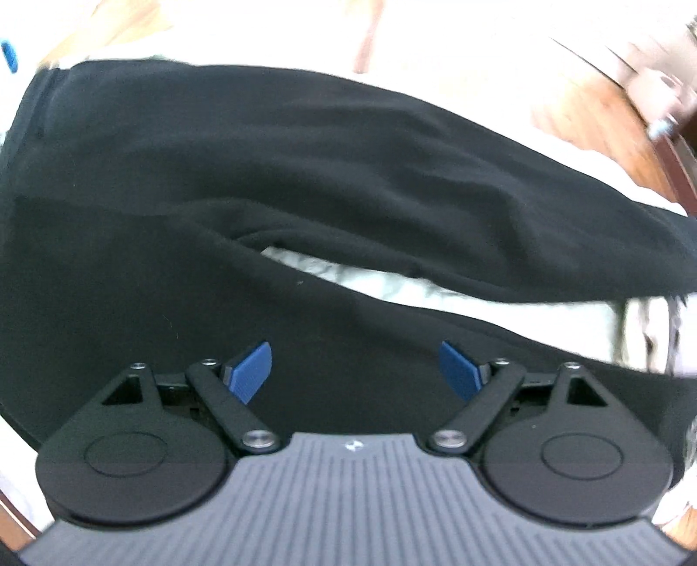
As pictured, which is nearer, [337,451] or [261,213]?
[337,451]

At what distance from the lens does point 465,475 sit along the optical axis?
2.07 inches

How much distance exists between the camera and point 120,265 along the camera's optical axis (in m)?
0.193

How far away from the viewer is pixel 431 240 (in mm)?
258

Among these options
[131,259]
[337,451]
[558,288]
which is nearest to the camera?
[337,451]

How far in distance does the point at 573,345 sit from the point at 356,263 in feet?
0.765

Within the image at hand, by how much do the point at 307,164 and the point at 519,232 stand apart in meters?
0.194

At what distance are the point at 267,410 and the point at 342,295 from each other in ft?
0.301

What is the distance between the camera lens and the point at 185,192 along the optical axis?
21.7 centimetres

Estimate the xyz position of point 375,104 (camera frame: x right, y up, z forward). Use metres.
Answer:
(0.021, 0.169, 0.262)

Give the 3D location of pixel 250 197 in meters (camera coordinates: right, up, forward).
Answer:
(-0.076, 0.070, 0.229)

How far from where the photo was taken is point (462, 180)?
10.47 inches

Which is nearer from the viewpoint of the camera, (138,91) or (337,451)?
(337,451)

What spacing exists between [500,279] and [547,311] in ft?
0.214

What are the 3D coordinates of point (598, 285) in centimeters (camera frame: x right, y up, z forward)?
(26.3, 0.6, 27.7)

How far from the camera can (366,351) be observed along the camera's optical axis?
0.219m

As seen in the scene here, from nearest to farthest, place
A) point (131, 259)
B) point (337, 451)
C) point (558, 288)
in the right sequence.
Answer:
point (337, 451) < point (131, 259) < point (558, 288)

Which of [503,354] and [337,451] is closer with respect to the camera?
[337,451]

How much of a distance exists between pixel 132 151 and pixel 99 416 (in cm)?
24.7

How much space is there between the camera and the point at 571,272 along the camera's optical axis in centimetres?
27.1

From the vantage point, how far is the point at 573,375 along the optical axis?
0.082 metres

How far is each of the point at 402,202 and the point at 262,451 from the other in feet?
0.751

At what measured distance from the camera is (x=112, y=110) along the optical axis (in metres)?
0.212
